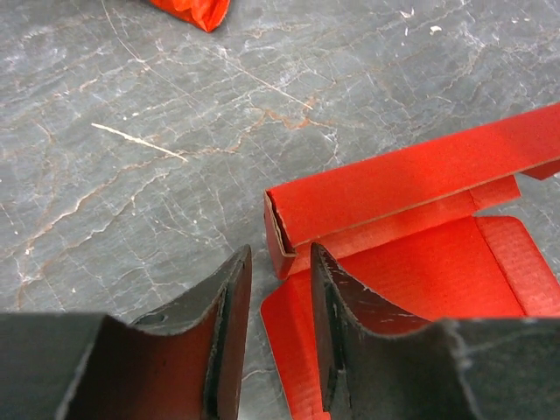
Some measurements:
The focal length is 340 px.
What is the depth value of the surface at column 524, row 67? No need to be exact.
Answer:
10 in
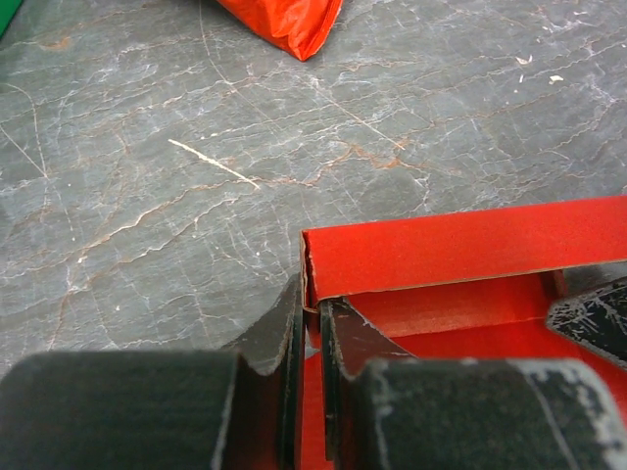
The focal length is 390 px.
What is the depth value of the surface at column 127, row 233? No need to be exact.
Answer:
8 in
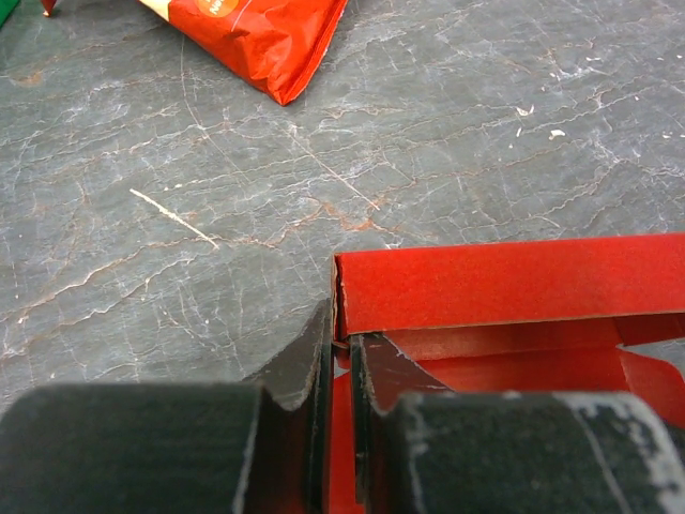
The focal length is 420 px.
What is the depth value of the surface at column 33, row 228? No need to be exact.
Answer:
9 in
